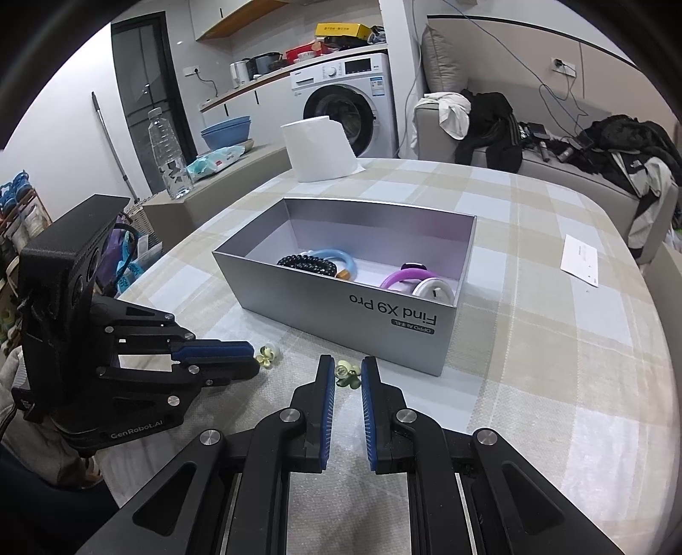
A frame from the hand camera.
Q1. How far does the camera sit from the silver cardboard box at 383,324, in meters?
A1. approx. 0.142 m

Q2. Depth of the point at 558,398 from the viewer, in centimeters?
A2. approx. 12.1 cm

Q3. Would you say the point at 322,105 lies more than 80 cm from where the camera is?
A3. yes

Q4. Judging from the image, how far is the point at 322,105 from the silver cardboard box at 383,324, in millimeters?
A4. approx. 1514 mm

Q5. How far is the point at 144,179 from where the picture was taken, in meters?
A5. approx. 1.069 m

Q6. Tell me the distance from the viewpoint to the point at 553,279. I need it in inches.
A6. approx. 7.6 in

